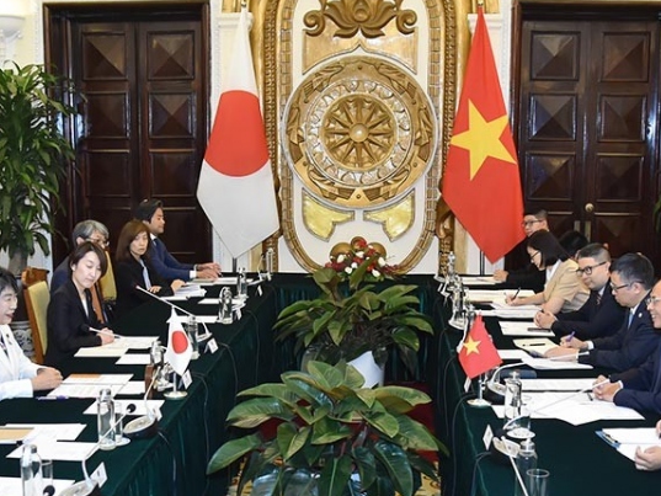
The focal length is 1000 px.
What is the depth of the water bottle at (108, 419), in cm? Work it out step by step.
Edge pixels: (101, 390), (112, 449)
Actual size ~ 18.3 cm
Size in the image = sqrt((112 - 101)**2 + (449 - 390)**2) = 60 px
Depth = focal length * actual size / size in the image = 1000 * 18.3 / 60 = 305.0 cm
